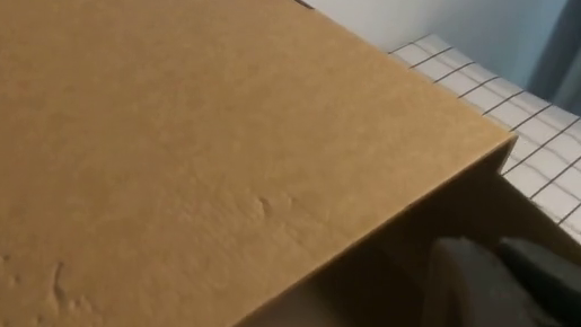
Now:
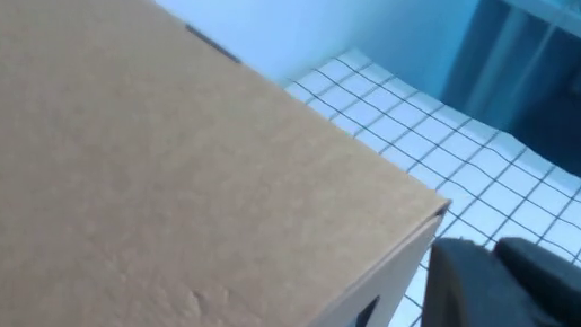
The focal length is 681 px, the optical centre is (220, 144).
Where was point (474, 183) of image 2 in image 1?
[549, 167]
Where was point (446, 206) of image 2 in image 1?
[512, 141]
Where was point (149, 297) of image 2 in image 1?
[217, 198]
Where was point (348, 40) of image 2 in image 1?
[425, 24]
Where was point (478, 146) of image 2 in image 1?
[556, 131]
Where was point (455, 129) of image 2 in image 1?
[533, 114]
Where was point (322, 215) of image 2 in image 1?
[387, 142]
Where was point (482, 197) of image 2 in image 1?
[556, 181]
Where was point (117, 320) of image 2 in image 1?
[187, 215]
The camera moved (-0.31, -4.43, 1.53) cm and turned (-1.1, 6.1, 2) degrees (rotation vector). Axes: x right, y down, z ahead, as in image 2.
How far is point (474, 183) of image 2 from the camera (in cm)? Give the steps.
Same point in image 1: (549, 167)
Lens distortion: small
Corrected for the turn = (549, 167) rotated by (1.1, -6.1, -2) degrees = (464, 143)
Disparity in y = 143 − 183 = -40 px
Pixels from centre = 143 − 144 = -1 px
Depth = (focal length × move down − pixels from centre × move ahead) ÷ disparity = (681 × (-4.43) − (-1) × 1.53) ÷ (-40) = (-3016.83 − (-1.53)) ÷ (-40) = -3015.3 ÷ (-40) = 75.4 cm
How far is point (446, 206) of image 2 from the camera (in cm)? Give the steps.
Same point in image 1: (512, 141)
Lens distortion: small
Corrected for the turn = (512, 141) rotated by (1.1, -6.1, -2) degrees = (429, 120)
Disparity in y = 120 − 206 = -86 px
Pixels from centre = 120 − 144 = -24 px
Depth = (focal length × move down − pixels from centre × move ahead) ÷ disparity = (681 × (-4.43) − (-24) × 1.53) ÷ (-86) = (-3016.83 − (-36.72)) ÷ (-86) = -2980.11 ÷ (-86) = 34.7 cm
